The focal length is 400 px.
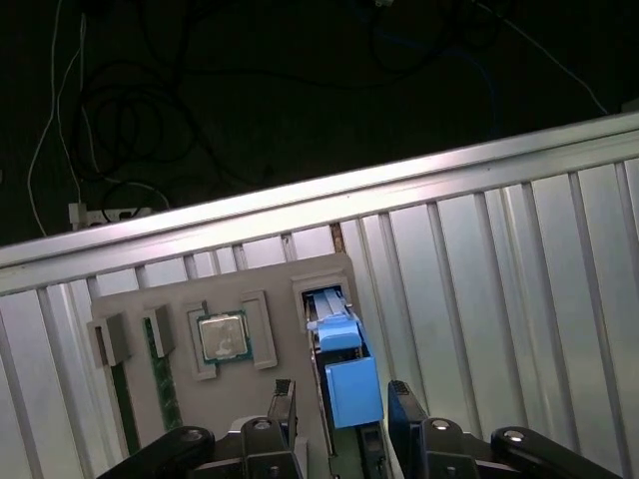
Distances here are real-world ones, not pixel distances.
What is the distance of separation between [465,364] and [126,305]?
0.903ft

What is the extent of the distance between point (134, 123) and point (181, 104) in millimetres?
146

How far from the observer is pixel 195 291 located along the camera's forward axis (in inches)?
12.02

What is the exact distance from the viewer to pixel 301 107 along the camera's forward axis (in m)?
1.132

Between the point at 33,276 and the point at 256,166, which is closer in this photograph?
the point at 33,276

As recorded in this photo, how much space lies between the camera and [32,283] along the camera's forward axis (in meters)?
0.311

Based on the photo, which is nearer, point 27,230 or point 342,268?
point 342,268

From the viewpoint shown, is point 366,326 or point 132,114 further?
point 132,114

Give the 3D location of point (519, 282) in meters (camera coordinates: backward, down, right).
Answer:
(-0.322, 0.031, 0.164)

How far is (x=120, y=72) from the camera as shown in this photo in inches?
43.97

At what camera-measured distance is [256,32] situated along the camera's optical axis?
43.93 inches

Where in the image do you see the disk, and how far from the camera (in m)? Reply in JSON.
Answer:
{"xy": [354, 393], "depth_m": 0.159}

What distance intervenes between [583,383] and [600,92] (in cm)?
118.6

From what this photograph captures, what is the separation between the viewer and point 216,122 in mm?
1127

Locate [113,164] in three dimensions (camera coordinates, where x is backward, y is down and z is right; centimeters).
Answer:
(-112.9, -23.3, -59.4)

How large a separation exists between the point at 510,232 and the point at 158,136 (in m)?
1.059

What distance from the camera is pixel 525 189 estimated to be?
1.049 ft

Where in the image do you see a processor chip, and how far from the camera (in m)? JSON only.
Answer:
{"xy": [223, 337], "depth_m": 0.295}

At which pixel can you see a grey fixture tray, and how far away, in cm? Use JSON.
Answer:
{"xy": [270, 283], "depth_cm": 30.6}

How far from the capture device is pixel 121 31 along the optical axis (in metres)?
1.111
